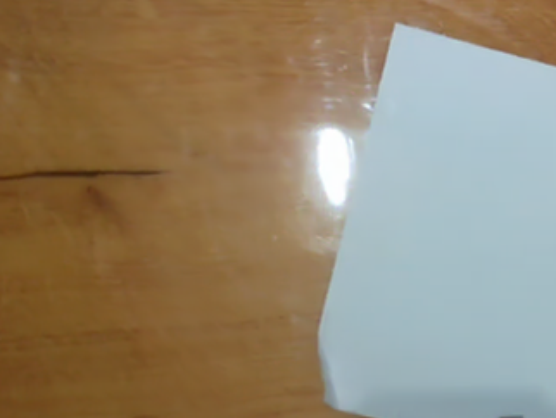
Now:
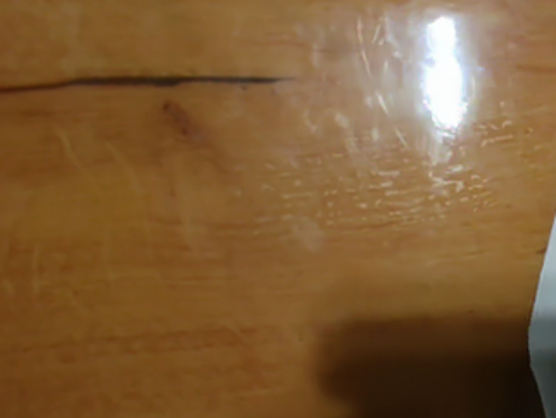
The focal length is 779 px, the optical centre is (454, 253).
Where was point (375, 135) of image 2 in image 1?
[223, 207]
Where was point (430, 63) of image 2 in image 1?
[258, 162]
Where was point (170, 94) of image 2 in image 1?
[91, 181]
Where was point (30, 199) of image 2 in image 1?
[1, 247]
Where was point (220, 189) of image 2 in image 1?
[122, 240]
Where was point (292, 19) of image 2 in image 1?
[171, 136]
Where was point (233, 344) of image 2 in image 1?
[128, 339]
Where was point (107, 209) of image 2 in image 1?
[50, 253]
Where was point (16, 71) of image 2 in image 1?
out of view
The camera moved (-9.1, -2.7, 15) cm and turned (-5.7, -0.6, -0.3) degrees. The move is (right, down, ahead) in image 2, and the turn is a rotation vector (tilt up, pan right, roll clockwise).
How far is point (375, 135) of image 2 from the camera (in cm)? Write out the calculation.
In image 1: (223, 207)
Lens distortion: small
Corrected for the turn = (223, 207) rotated by (5.7, 0.6, 0.3) degrees = (230, 128)
Disparity in x = 230 - 375 = -145 px
Pixels from centre = 230 - 454 = -224 px
Depth = (focal length * move right - pixels from centre * move ahead) / disparity = (779 * (-9.1) - (-224) * 15) / (-145) = (-7088.9 - (-3360)) / (-145) = -3728.9 / (-145) = 25.7 cm
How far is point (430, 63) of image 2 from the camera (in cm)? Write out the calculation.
In image 1: (258, 162)
Lens distortion: small
Corrected for the turn = (258, 162) rotated by (5.7, 0.6, 0.3) degrees = (264, 82)
Disparity in x = 264 - 430 = -166 px
Pixels from centre = 264 - 454 = -190 px
Depth = (focal length * move right - pixels from centre * move ahead) / disparity = (779 * (-9.1) - (-190) * 15) / (-166) = (-7088.9 - (-2850)) / (-166) = -4238.9 / (-166) = 25.5 cm
